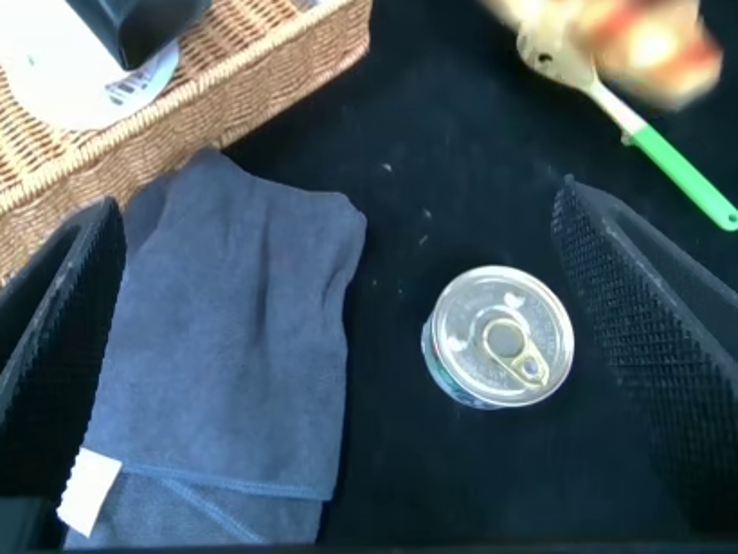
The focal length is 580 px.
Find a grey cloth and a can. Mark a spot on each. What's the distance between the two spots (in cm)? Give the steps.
Grey cloth: pixel (216, 419), depth ≈ 27.2 cm
Can: pixel (495, 330), depth ≈ 27.4 cm
Offset across the image ≈ 13.8 cm
Depth offset = 27.4 − 27.2 = 0.2 cm
Distance = √(offset across the image² + depth offset²) = √(13.8² + 0.2²) = 13.8 cm
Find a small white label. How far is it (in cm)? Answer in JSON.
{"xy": [96, 470], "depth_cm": 27.0}
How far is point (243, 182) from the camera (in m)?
0.322
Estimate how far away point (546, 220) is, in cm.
33.5
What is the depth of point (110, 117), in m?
0.344
